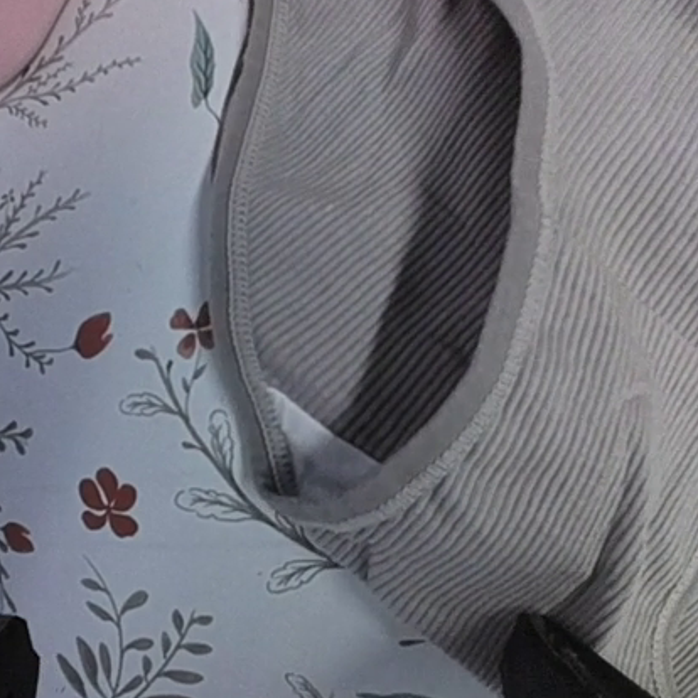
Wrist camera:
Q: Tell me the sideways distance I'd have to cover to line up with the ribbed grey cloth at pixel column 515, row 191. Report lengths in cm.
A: right 3.9 centimetres
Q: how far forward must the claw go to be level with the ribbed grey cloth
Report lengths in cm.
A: 2.5 centimetres
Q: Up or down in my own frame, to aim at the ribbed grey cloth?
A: up
